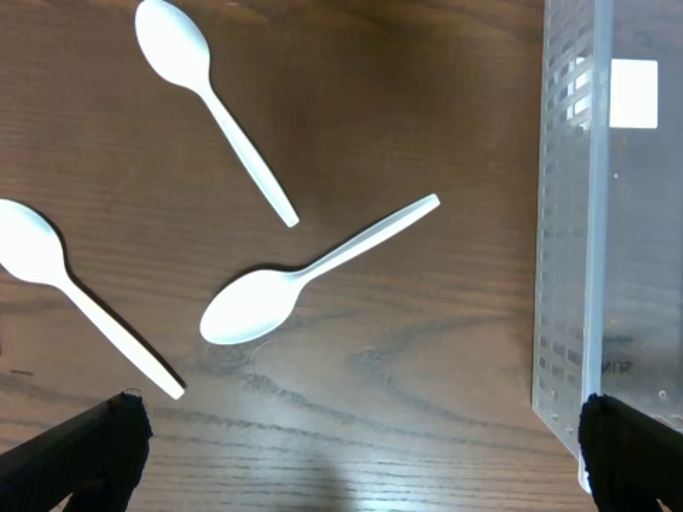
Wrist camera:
Input: From the tips of the fingers, how far forward along the approach axis is the white container at x=673, y=249?
Output: ~20.9 centimetres
Input: I'm aiming for the white spoon at x=24, y=243: left or right from here?
Output: left
Input: How far in front of the tool tip does the white spoon at x=24, y=243 sit along the tool axis, ignoring sideways offset?
Output: ~18.8 centimetres
Input: Which way is the white container at x=673, y=249, left or right of the gripper jaws?
Output: right
